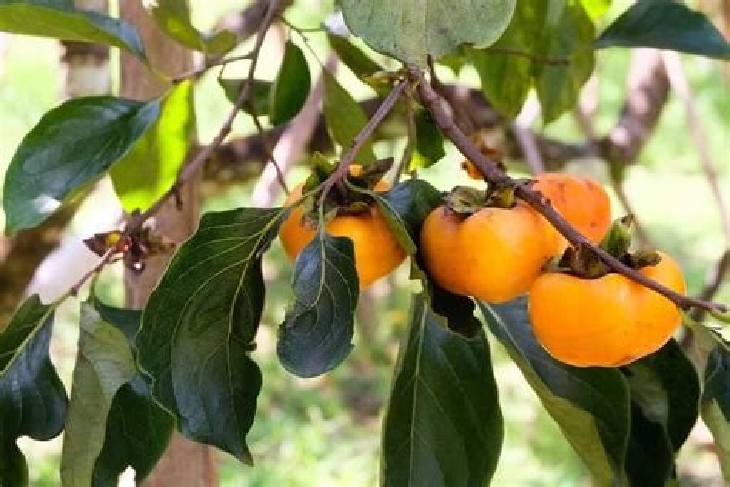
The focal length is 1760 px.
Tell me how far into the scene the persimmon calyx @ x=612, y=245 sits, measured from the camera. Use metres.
0.83 metres
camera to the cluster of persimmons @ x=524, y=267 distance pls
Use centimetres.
82 centimetres
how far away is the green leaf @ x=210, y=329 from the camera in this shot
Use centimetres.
87 centimetres
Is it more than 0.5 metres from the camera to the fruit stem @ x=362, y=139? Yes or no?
Yes
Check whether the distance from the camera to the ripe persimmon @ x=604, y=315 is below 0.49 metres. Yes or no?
No
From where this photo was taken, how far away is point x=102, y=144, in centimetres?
104 centimetres
